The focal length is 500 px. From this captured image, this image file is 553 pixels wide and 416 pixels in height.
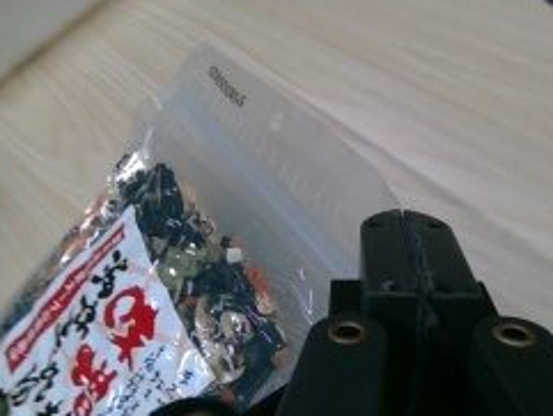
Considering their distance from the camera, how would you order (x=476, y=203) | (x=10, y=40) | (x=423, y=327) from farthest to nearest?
(x=10, y=40)
(x=476, y=203)
(x=423, y=327)

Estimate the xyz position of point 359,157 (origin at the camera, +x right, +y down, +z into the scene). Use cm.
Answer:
(4.3, -2.6, 25.5)

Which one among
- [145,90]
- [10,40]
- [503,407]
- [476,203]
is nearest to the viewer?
[503,407]

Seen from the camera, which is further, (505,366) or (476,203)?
(476,203)

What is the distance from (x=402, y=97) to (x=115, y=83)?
20.7 centimetres

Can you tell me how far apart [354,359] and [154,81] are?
32.3 centimetres

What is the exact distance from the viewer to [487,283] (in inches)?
8.02

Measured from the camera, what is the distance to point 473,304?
7.5 centimetres

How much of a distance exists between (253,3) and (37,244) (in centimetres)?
21.5

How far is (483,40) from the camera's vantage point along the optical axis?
27.4 cm

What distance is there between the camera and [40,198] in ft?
1.098

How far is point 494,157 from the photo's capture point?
233 millimetres

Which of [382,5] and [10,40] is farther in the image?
[10,40]

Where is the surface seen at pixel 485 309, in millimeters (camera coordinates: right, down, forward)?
(34, 16, 77)

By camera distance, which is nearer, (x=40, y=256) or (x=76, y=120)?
(x=40, y=256)

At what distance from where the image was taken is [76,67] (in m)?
0.397

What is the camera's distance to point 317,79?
30.4 centimetres

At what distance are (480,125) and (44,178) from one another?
271mm

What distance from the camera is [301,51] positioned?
32.1 centimetres

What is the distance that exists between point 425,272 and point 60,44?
41.4 cm

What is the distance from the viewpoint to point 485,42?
272 mm

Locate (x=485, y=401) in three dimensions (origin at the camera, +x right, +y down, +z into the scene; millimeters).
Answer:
(27, 25, 62)

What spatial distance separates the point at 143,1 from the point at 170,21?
0.153 feet
